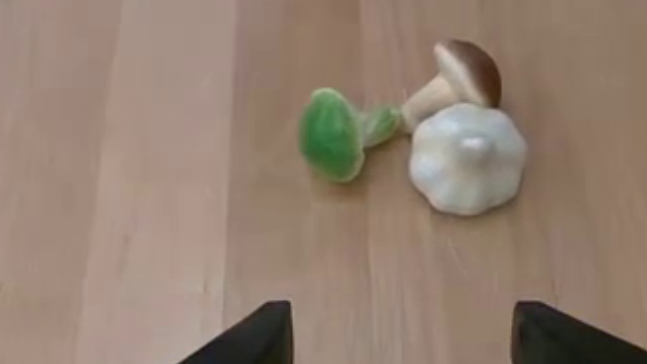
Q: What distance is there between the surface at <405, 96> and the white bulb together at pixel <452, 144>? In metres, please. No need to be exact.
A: Close to 0.04 m.
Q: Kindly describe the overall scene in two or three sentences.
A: Three items, namely a garlic bulb, a brown-capped mushroom and a green mushroom-shaped object, are grouped closely together on a light wooden surface. The dark tips of a gripper are visible at the lower edge of the view. The remainder of the surface appears clear.
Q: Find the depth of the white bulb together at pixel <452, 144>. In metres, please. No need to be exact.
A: Somewhere near 0.20 m.
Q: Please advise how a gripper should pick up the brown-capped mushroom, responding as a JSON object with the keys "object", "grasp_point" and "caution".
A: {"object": "brown-capped mushroom", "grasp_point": "the exposed part of the pale stem or the cap, approached from above", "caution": "Close the jaws gently and avoid disturbing the neighbouring items."}
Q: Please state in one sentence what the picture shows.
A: The picture shows a white garlic bulb, a brown-capped mushroom and a green mushroom-shaped object on a wooden surface, with two dark gripper fingers at the bottom edge.
